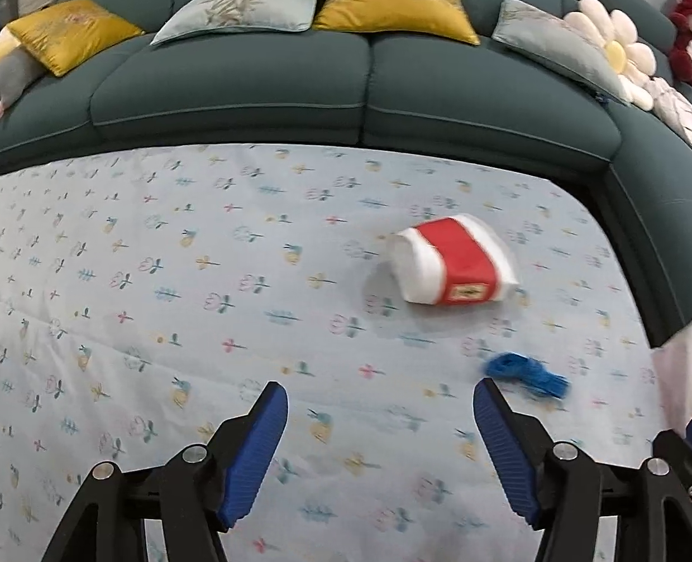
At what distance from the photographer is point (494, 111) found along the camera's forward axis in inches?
25.85

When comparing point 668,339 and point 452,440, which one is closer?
point 452,440

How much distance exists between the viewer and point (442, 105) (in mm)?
656

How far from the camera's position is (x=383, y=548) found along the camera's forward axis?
16.1cm

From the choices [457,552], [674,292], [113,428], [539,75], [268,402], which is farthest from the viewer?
[539,75]

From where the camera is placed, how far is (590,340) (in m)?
0.246

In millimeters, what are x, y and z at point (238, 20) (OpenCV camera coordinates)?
(-280, -635, 634)

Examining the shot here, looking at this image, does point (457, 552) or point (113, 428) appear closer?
point (457, 552)

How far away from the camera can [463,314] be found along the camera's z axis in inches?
10.02

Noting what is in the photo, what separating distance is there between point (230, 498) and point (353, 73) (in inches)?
29.93

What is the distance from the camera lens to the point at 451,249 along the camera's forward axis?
0.238 metres

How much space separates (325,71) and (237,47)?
226 mm

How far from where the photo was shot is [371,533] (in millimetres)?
167

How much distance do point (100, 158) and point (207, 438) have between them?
373mm

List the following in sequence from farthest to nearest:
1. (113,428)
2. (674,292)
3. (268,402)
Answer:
(674,292)
(113,428)
(268,402)

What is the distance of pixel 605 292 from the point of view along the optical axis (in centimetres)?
27.7

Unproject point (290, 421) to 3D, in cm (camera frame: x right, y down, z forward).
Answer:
(-3.7, 8.9, 20.4)

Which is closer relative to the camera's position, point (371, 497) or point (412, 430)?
point (371, 497)

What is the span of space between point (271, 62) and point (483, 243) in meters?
0.638

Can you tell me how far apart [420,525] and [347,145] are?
783 millimetres

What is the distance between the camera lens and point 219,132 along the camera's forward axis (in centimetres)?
70.6

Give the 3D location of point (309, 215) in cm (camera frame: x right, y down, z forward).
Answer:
(-3.3, -5.8, 30.1)

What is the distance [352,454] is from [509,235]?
244 mm
